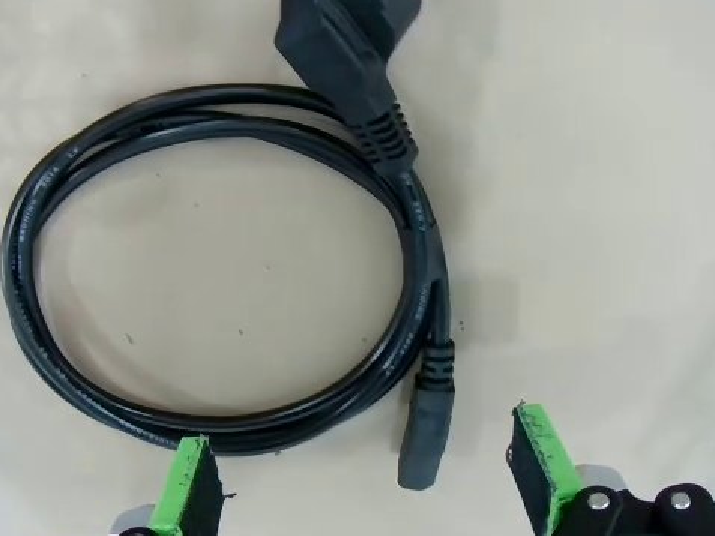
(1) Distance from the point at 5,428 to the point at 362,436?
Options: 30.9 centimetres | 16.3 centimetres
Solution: 16.3 centimetres
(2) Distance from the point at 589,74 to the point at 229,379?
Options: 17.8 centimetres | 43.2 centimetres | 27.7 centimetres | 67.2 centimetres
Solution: 17.8 centimetres
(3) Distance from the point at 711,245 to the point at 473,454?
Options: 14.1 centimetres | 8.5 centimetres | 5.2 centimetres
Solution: 14.1 centimetres
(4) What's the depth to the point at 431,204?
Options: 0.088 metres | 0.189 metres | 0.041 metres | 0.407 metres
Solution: 0.189 metres
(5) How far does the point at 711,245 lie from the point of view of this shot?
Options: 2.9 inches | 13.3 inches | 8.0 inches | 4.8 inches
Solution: 8.0 inches
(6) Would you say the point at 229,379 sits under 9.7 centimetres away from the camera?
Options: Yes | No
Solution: No
